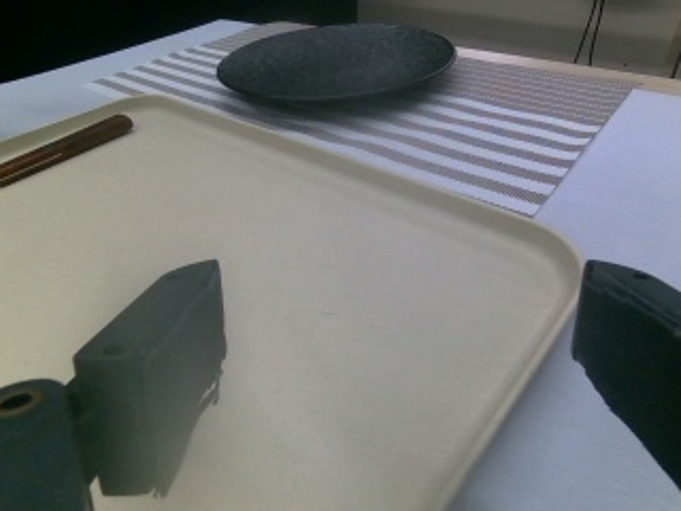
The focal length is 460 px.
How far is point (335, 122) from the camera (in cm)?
34.4
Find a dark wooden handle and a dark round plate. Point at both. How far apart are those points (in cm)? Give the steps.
Dark wooden handle: at (113, 126), depth ≈ 34.3 cm
Dark round plate: at (337, 62), depth ≈ 43.2 cm
Gap in the image plane ≈ 18.3 cm
Depth gap = 43.2 − 34.3 = 8.9 cm
Straight-line distance = √(gap in the image plane² + depth gap²) = √(18.3² + 8.9²) = 20.3 cm
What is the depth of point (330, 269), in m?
0.214
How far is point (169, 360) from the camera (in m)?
0.068
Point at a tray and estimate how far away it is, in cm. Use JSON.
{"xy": [399, 288], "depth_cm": 20.1}
